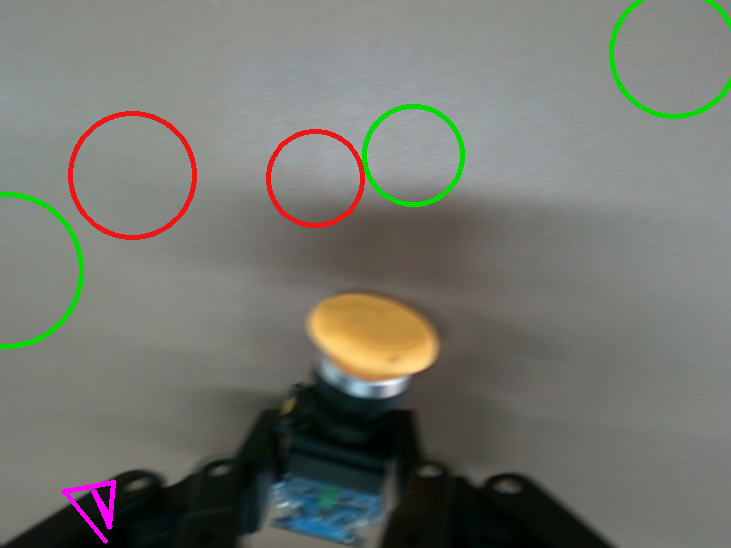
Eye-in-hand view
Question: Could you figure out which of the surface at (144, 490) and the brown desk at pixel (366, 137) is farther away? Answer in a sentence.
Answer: Measured from the camera, the farther of the surface at (144, 490) and the brown desk at pixel (366, 137) is the brown desk at pixel (366, 137).

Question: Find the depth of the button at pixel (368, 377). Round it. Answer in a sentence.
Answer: The button at pixel (368, 377) sits 13 centimetres from the camera.

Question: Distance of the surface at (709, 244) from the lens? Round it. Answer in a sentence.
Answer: The z-distance from the camera to the surface at (709, 244) is 15 centimetres.

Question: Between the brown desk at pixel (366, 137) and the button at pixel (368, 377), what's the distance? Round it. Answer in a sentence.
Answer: distance from the brown desk at pixel (366, 137) to the button at pixel (368, 377) is roughly 8 centimetres

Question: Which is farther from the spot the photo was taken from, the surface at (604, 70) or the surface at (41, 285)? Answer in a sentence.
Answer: Depth comparison of the surface at (604, 70) and the surface at (41, 285): the farther is the surface at (41, 285).

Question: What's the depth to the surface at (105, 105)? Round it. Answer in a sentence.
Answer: The camera sees the surface at (105, 105) at a depth of 16 centimetres.

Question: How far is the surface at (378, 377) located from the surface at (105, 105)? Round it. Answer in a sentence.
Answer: The vector from the surface at (378, 377) to the surface at (105, 105) has a length of 14 centimetres.

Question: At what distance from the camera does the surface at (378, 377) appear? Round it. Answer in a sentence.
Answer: In camera coordinates, the surface at (378, 377) has a depth of 13 centimetres.

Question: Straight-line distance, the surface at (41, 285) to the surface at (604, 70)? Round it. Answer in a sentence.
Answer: The straight-line distance between the surface at (41, 285) and the surface at (604, 70) is 22 centimetres.

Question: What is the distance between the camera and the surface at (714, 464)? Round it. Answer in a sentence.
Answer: The distance from the camera to the surface at (714, 464) is 16 centimetres.

